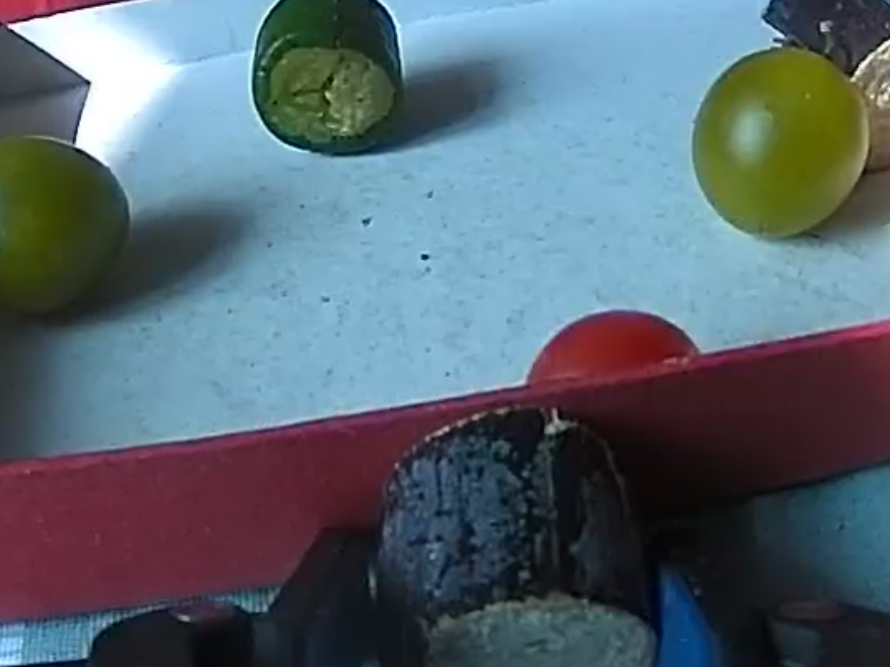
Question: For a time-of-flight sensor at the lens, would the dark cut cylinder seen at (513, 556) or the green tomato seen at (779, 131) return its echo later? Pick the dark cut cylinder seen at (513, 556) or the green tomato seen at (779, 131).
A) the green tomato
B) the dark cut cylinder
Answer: A)

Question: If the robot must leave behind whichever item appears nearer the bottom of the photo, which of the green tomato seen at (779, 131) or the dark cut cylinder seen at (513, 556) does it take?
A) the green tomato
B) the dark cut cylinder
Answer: A)

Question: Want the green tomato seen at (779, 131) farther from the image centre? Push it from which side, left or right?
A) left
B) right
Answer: A)

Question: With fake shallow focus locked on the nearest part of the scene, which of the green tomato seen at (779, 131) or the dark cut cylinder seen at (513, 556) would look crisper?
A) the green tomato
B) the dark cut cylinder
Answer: B)

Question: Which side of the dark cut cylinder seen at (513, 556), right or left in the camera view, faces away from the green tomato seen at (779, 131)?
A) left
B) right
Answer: A)

